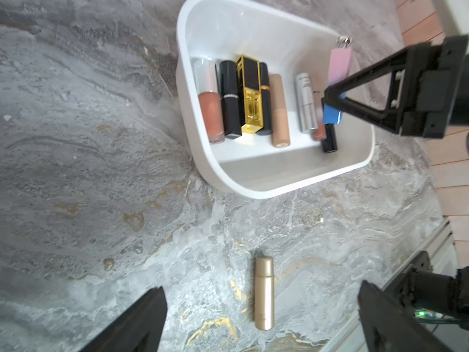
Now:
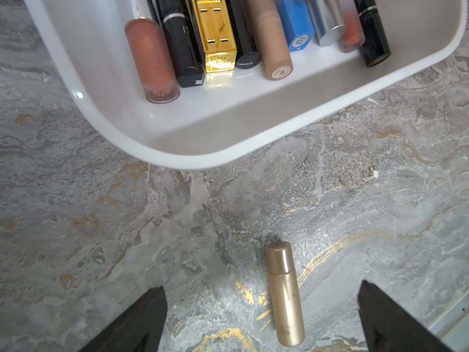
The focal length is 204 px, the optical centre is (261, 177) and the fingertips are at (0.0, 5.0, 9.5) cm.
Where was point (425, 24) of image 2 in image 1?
[356, 141]
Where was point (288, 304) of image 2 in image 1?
[267, 299]
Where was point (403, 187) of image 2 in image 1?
[335, 231]
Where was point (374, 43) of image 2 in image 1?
[330, 141]
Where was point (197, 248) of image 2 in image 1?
[210, 252]
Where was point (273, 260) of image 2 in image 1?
[262, 267]
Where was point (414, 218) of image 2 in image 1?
[339, 253]
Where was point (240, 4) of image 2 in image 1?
[266, 100]
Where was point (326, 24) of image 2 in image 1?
[308, 125]
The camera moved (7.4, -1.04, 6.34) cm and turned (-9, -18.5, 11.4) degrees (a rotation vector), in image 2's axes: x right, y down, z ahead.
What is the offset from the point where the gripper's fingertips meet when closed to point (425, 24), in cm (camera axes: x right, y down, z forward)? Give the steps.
In image 1: (356, 141)
Lens distortion: small, but non-square pixels can throw off triangulation
Estimated depth ≈ 16.0 cm
Right of the camera ≈ 12.9 cm
Down from the camera ≈ -11.3 cm
Offset = (right, down, depth) − fingertips = (12.9, -11.3, 16.0) − (0.0, 5.0, 9.5) = (12.9, -16.3, 6.5) cm
Would the fingertips close on that exact spot? no
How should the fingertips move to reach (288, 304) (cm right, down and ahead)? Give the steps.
In image 1: (267, 299)
Lens distortion: small
Without the rotation = (267, 299) rotated by (9, 18.5, -11.4) degrees = (354, 257)
Shift in x = 354 − 288 = 66 px
Pixels from centre = 354 − 261 = 93 px
Depth = (focal length × move right − pixels from centre × move ahead) ÷ shift = (204 × 7.4 − 93 × 6.34) ÷ 66 = (1509.6 − 589.62) ÷ 66 = 919.98 ÷ 66 = 13.9 cm
Right of the camera ≈ 1.8 cm
Down from the camera ≈ 8.1 cm
Offset = (right, down, depth) − fingertips = (1.8, 8.1, 13.9) − (0.0, 5.0, 9.5) = (1.8, 3.1, 4.4) cm
Would the fingertips close on that exact spot? no
